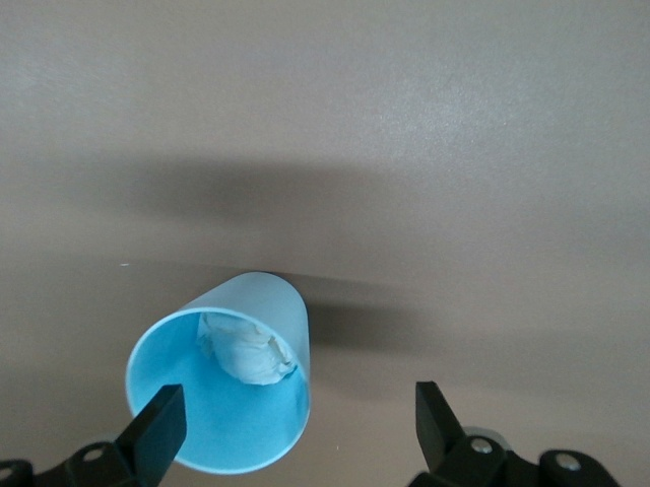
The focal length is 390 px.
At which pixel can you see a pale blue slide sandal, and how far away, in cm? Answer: No pale blue slide sandal in view, so I can't say.
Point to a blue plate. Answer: The camera can't see the blue plate from here.
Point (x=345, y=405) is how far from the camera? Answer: approximately 25.0 cm
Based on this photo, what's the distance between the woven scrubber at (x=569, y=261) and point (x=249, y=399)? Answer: I don't see any woven scrubber in this image.
